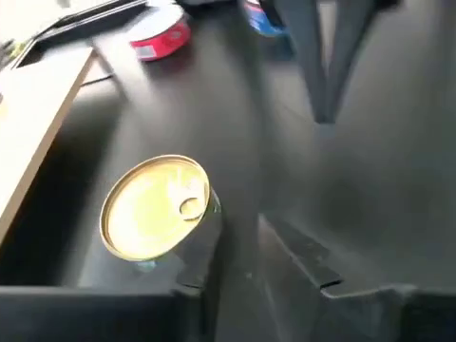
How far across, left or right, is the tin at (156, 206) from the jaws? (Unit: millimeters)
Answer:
52 millimeters to the left, more or less.
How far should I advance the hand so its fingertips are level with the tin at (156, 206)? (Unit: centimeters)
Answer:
The tin at (156, 206) is 9.8 centimeters ahead.
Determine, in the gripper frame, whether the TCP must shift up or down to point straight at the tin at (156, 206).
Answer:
You'd move down.
